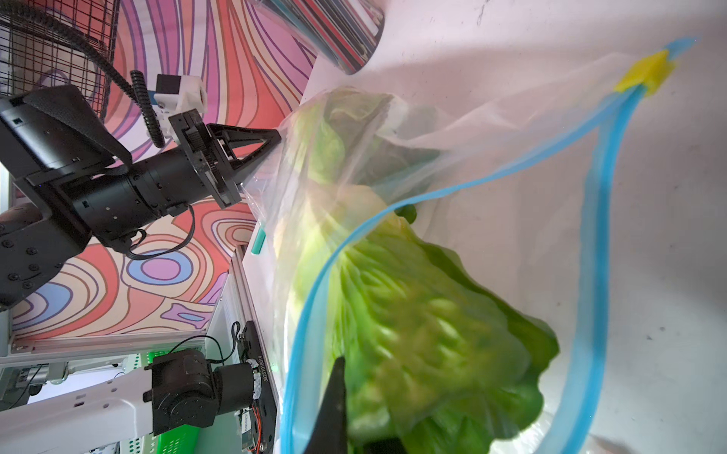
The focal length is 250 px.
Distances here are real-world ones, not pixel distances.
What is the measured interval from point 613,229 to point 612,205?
13 millimetres

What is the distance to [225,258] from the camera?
24.61 inches

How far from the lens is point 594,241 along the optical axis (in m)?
0.14

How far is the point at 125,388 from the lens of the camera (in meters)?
0.31

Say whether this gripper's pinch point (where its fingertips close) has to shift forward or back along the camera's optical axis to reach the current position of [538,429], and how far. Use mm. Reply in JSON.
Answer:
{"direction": "forward", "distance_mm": 55}

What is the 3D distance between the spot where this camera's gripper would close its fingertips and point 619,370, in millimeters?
142

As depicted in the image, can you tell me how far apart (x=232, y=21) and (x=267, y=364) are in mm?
536

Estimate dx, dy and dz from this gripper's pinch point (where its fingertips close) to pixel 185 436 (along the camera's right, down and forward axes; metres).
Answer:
(-0.370, 0.386, 0.471)

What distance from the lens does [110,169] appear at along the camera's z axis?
0.25 m

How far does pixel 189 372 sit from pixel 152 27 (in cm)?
47.6

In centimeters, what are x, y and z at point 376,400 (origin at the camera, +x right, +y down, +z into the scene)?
(0.7, 4.3, 6.8)

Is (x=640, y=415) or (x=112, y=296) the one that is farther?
(x=112, y=296)

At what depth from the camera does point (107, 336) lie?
577 mm

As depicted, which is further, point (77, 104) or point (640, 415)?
point (77, 104)

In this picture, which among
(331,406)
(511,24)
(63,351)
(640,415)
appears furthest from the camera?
(63,351)

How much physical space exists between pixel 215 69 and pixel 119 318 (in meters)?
0.55

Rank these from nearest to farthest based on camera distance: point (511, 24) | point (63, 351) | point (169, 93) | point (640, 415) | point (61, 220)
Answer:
point (640, 415) < point (511, 24) < point (61, 220) < point (169, 93) < point (63, 351)

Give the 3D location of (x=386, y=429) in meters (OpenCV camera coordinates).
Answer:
(0.008, 0.046, 0.061)

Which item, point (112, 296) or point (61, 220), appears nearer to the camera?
point (61, 220)

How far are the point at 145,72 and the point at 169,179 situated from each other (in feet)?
0.91

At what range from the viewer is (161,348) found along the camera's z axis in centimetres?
63.9

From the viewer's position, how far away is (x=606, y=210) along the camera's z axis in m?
0.14

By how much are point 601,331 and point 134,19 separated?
24.09 inches

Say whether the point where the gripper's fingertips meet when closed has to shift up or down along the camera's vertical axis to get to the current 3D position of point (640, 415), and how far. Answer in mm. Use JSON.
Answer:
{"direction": "down", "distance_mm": 35}

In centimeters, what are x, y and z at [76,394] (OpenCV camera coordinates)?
(-31.9, 18.2, 29.4)

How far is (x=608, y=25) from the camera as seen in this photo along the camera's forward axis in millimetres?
152

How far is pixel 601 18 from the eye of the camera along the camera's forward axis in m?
0.15
